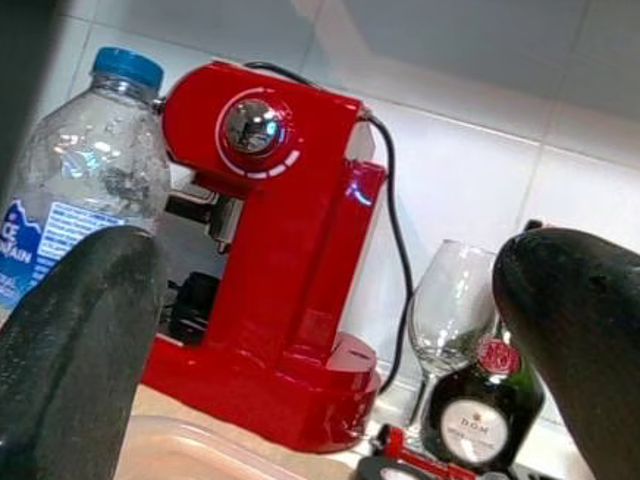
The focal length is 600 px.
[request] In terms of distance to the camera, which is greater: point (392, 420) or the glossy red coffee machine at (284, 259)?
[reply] Point (392, 420).
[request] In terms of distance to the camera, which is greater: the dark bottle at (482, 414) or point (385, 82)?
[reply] Point (385, 82).
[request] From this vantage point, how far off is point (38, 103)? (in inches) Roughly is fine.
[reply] 28 in.
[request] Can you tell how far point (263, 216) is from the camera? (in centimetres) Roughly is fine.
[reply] 48 cm.
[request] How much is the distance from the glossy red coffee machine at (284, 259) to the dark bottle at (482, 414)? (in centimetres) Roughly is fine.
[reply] 23 cm.
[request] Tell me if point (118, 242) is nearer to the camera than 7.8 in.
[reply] Yep.
